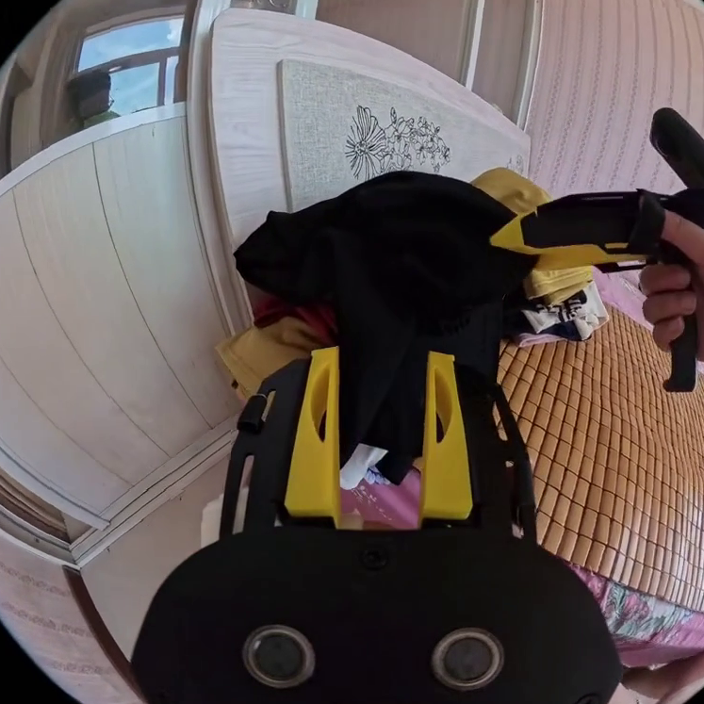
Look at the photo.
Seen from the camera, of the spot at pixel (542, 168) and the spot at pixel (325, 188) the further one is the spot at pixel (542, 168).
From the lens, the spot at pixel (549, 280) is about 35.2cm away.
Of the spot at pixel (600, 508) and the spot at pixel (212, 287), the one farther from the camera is the spot at pixel (212, 287).
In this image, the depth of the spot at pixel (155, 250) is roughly 45.0cm.
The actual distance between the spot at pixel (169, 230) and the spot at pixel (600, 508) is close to 90.0cm.
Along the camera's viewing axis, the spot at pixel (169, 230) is 44.5cm out.
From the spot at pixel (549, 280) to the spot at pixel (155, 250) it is 75.0cm.
